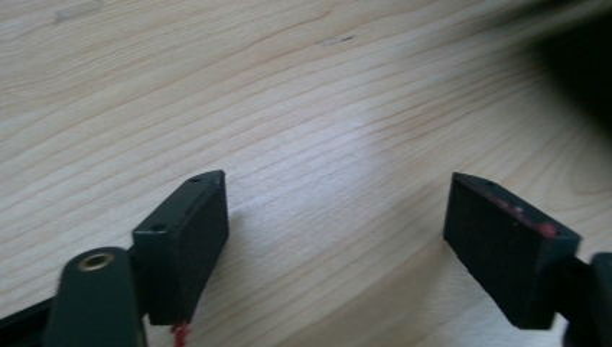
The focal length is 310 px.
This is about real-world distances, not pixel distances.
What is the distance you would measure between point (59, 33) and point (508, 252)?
0.194 m

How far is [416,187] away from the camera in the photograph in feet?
0.378

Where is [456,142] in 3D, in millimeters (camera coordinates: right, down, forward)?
(60, -13, 125)

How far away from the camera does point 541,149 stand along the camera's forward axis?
125 millimetres

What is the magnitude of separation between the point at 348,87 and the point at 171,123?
0.075 meters

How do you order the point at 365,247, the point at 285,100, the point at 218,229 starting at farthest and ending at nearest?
the point at 285,100, the point at 365,247, the point at 218,229

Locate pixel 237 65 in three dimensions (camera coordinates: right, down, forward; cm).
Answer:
(-3.1, -4.9, 13.9)

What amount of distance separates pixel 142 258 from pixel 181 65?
0.337 ft

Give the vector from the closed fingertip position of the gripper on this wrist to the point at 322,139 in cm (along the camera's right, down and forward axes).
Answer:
(-0.3, -2.0, 1.1)

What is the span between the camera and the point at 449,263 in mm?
103

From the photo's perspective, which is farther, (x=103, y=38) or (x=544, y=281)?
(x=103, y=38)

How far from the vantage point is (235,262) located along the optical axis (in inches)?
3.92

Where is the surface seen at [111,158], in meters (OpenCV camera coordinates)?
(-0.073, -0.006, 0.115)

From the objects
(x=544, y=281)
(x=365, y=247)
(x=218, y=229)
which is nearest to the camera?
(x=544, y=281)

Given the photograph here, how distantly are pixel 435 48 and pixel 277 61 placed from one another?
0.076 metres

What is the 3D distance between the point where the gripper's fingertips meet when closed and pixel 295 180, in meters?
0.014

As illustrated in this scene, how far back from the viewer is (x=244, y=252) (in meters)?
0.101

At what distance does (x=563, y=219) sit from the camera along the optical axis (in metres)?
0.112

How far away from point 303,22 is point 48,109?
4.62 inches

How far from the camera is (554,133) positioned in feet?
0.425

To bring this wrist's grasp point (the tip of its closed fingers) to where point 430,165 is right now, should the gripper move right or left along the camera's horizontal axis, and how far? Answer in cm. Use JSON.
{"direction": "right", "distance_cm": 3.8}

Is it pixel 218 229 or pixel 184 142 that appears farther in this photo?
pixel 184 142

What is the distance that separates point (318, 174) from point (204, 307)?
58 mm

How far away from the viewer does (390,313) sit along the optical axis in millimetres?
95

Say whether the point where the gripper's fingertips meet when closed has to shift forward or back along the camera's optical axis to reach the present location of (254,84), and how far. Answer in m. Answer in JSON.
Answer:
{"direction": "forward", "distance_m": 0.022}

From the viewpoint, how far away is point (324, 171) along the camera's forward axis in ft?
0.381

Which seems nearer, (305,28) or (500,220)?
(500,220)
